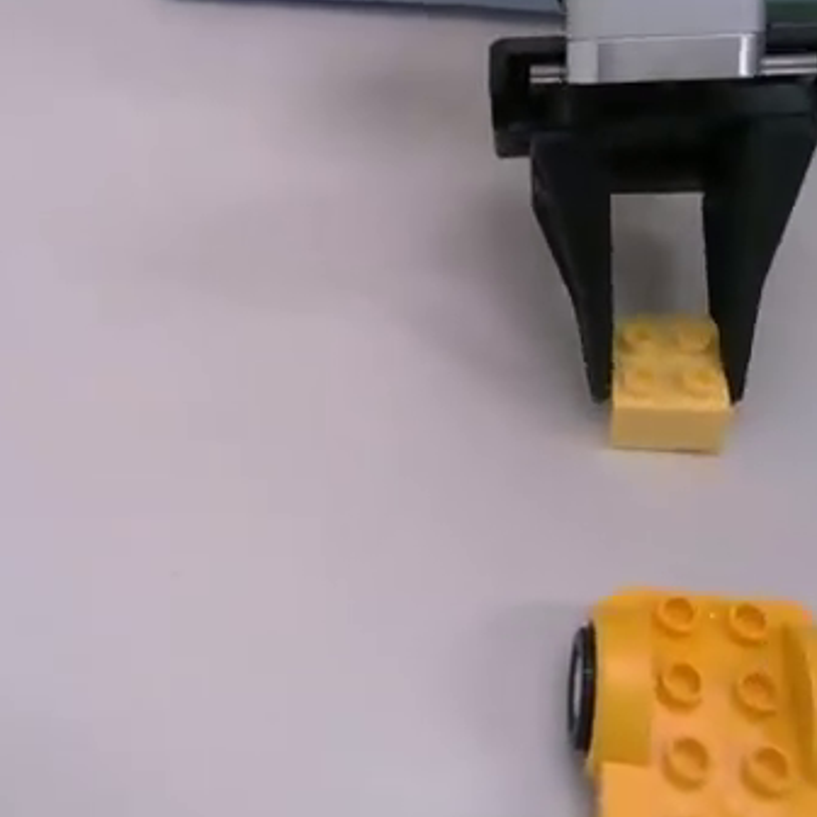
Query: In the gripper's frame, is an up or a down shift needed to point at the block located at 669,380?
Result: down
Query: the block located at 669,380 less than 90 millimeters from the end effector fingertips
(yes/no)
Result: no
